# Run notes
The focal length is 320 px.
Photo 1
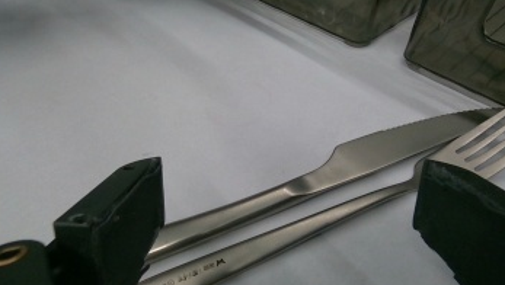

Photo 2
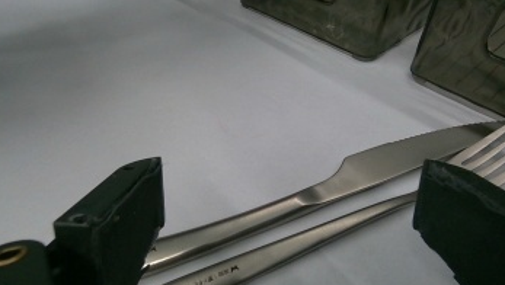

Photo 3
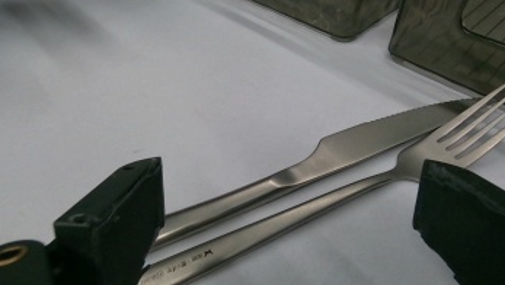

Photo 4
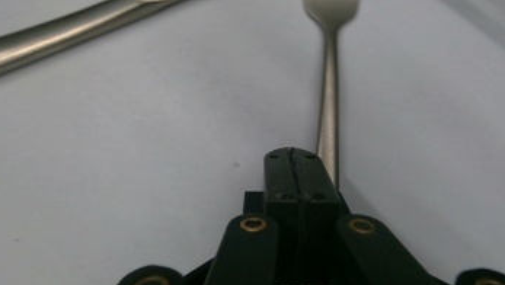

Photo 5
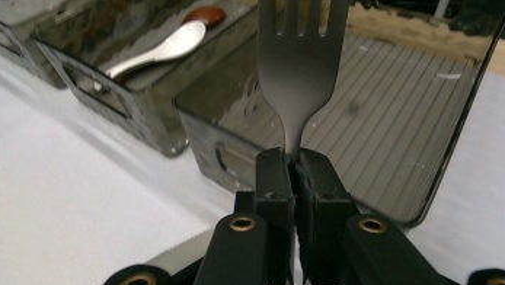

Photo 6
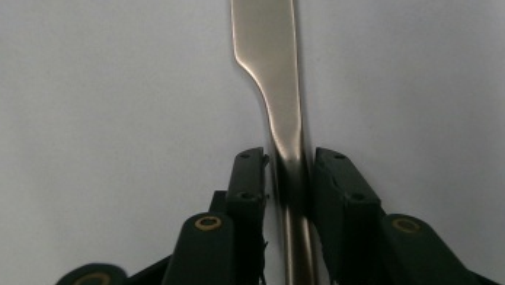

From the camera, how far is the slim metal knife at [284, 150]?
9 centimetres.
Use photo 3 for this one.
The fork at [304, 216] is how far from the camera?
13 centimetres.
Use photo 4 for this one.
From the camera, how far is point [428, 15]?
13 centimetres.
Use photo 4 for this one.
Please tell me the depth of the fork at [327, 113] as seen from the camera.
12 centimetres.
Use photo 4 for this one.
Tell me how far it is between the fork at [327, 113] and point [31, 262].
11 centimetres.
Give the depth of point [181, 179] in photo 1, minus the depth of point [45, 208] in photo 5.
-10 centimetres.
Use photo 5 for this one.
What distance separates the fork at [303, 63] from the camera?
8 centimetres.
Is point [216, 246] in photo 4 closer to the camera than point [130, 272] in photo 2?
No.
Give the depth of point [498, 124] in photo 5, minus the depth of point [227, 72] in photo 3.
4 centimetres.
